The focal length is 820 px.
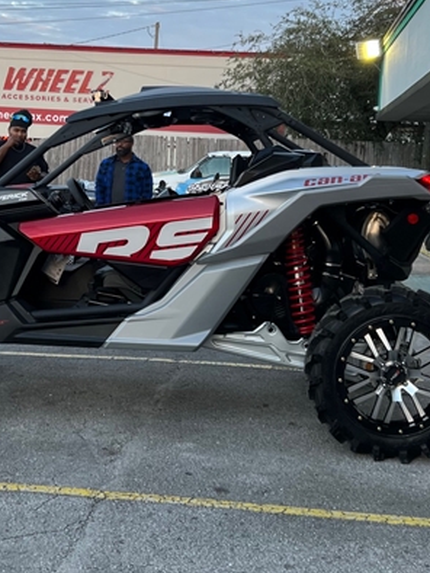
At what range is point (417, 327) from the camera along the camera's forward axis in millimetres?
4255

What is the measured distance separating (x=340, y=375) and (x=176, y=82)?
86.8 feet

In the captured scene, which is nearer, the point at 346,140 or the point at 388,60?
the point at 388,60

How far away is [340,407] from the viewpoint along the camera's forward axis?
4304 mm

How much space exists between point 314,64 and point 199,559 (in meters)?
21.6

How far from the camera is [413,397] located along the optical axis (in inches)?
169

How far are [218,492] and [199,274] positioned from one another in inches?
45.3

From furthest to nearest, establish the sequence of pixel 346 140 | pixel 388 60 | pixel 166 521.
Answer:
1. pixel 346 140
2. pixel 388 60
3. pixel 166 521

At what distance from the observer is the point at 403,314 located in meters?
4.23

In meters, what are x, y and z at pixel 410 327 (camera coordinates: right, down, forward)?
(1.00, 0.20, 4.27)

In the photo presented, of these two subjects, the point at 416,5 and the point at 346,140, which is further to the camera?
the point at 346,140

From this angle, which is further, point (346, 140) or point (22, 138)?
point (346, 140)

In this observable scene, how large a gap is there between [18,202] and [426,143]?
2078cm

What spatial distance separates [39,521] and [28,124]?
3095mm

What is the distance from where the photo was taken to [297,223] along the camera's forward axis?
14.1 ft

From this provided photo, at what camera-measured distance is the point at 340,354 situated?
13.9ft

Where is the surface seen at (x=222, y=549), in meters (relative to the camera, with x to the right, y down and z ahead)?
(0.03, 1.02, 3.33)

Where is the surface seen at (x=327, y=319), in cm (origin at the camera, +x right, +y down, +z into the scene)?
(58, 16, 430)

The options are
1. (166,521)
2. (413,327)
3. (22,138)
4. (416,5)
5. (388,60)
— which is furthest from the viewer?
(388,60)

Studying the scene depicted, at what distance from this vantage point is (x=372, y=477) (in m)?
4.15

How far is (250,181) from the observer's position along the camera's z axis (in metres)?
4.64

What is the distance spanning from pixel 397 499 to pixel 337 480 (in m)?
0.31

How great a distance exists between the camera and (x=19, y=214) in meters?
4.57
